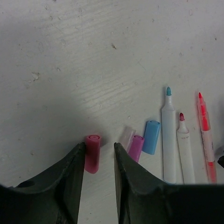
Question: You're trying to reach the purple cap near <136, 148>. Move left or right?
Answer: right

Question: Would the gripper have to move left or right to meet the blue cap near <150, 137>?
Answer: right

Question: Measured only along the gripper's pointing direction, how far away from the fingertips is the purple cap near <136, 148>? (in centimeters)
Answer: 0.5

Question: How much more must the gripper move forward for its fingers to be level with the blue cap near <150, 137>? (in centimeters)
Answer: 1.5

